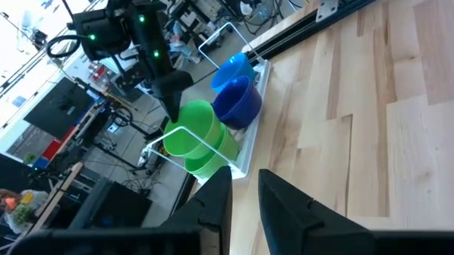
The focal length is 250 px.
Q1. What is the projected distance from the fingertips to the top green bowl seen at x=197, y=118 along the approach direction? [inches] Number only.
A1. 14.0

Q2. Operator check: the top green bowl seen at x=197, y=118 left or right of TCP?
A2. left

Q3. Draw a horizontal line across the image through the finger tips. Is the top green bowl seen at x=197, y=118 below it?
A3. no

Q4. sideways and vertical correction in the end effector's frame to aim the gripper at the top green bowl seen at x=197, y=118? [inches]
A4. left by 2.5 and down by 2.9

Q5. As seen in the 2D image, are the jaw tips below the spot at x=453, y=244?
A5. no

